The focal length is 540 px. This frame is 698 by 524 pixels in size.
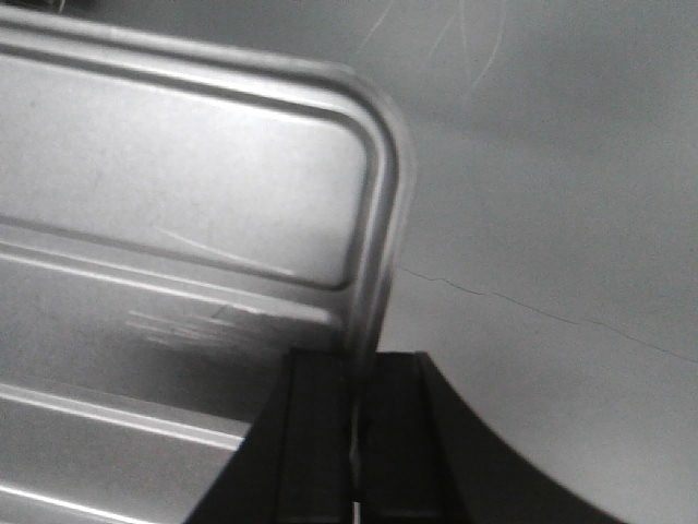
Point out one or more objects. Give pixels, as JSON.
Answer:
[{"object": "hairline crack", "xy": [524, 305]}]

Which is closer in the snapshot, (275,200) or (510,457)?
(510,457)

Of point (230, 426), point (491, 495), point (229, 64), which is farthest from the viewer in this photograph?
point (230, 426)

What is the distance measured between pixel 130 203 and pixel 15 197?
0.03 meters

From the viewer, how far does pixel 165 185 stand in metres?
0.12

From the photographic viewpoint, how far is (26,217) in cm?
12.3

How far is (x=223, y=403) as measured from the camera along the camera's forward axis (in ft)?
0.43

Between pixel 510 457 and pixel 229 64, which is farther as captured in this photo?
pixel 229 64

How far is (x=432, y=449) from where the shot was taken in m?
0.08

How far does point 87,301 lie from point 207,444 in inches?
1.88

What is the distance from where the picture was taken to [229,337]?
0.404 feet

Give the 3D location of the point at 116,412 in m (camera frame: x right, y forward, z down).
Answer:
(-0.059, 0.138, 0.043)

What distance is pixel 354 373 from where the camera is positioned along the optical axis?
0.11 m

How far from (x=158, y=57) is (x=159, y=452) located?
99 millimetres

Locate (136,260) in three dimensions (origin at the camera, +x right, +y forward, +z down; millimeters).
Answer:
(-47, 122, 4)

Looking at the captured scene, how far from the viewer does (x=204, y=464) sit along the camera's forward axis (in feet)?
0.48

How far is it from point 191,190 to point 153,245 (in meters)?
0.01

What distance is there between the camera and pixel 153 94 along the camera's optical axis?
0.370 ft
